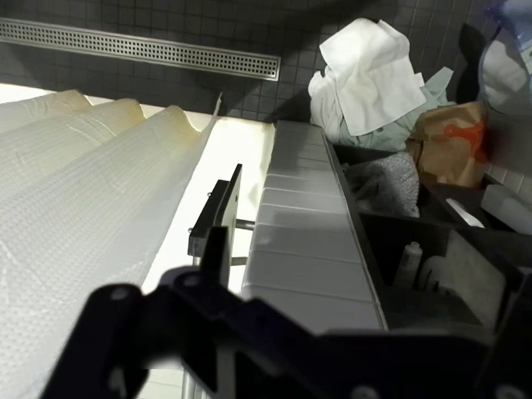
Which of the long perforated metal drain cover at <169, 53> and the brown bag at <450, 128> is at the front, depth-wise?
The brown bag
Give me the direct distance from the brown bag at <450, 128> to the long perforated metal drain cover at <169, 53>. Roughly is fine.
86 centimeters
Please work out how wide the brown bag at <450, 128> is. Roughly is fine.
19 centimeters
